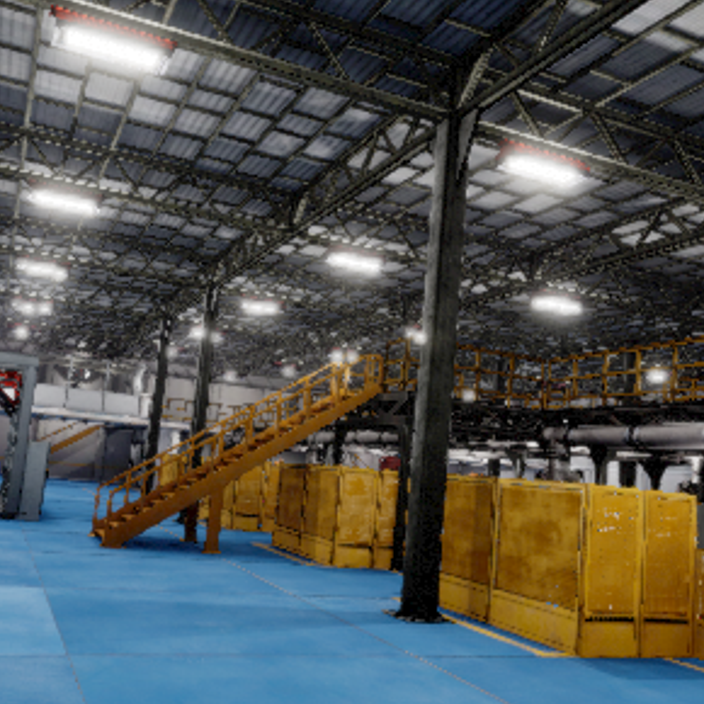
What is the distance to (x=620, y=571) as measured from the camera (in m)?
10.7

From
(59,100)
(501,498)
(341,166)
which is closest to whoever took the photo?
(501,498)

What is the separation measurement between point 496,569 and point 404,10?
344 inches

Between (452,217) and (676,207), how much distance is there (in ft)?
28.3

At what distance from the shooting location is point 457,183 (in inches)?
505

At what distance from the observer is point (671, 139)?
15.5 metres

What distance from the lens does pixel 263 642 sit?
9.13m

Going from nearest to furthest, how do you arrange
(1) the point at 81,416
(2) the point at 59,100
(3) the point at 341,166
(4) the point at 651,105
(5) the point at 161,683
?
1. (5) the point at 161,683
2. (4) the point at 651,105
3. (2) the point at 59,100
4. (3) the point at 341,166
5. (1) the point at 81,416

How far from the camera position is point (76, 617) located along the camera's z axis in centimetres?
936

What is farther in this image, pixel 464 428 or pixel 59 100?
pixel 464 428

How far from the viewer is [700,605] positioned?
11142mm

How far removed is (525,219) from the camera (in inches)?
816

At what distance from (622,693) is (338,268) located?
19.8m

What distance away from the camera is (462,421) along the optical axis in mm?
19826

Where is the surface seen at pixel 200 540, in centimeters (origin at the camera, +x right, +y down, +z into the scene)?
(-408, 504, 2032)

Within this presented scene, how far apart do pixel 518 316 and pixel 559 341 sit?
16.6 ft

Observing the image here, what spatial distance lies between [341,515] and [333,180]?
7663 millimetres

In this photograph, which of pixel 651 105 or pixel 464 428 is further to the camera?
pixel 464 428

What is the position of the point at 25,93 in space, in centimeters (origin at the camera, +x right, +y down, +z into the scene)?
(-674, -528, 1573)

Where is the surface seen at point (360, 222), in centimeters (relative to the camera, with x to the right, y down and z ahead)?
(18, -360, 2200)

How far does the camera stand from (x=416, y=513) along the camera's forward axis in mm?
12013

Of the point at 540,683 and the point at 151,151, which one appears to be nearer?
the point at 540,683

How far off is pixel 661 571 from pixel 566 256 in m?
12.5
